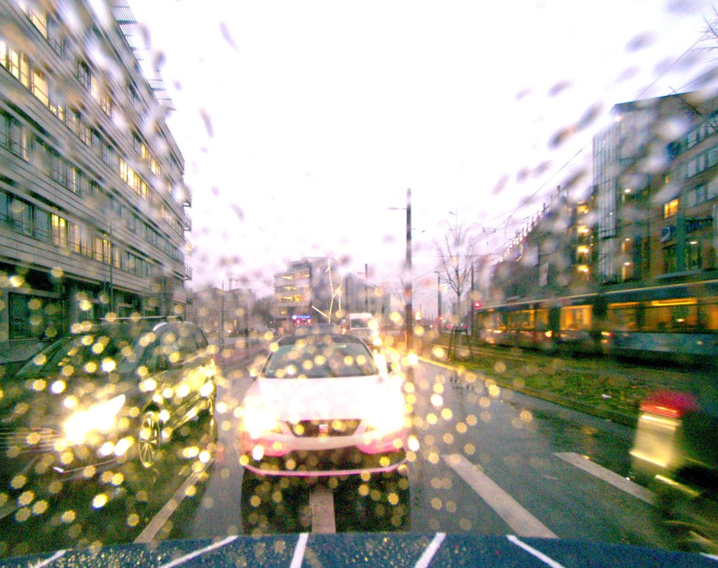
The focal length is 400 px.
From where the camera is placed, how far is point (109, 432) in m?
3.43

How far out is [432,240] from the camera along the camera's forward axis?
17621mm

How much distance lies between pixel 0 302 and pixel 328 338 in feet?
45.9

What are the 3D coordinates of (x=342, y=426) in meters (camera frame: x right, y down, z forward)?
(-0.17, 1.32, 3.64)

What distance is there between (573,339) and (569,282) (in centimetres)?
5942

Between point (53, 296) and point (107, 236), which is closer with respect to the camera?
point (53, 296)

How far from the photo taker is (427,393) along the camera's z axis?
975 cm

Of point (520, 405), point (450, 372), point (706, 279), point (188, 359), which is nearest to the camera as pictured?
point (188, 359)

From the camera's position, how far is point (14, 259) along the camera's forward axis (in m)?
15.3

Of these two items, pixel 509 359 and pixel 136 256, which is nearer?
pixel 509 359

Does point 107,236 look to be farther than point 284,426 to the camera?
Yes

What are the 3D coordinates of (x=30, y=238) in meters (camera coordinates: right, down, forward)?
(-14.54, -2.03, 16.36)

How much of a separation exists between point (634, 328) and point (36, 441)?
1989 cm

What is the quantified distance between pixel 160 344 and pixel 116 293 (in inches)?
1025

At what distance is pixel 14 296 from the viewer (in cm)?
1710

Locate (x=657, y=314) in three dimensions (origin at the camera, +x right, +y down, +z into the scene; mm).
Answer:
(10845, 1265, 16632)

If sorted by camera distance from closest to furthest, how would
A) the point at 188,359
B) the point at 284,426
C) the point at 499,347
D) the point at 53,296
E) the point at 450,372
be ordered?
the point at 284,426 < the point at 188,359 < the point at 450,372 < the point at 53,296 < the point at 499,347

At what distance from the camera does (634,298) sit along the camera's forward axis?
17.8 m

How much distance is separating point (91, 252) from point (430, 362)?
22.0m

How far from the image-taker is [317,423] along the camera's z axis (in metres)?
3.65

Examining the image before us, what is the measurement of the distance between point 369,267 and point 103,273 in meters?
35.7

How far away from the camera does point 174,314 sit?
49701 millimetres

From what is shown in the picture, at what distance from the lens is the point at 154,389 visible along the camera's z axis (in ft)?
15.3
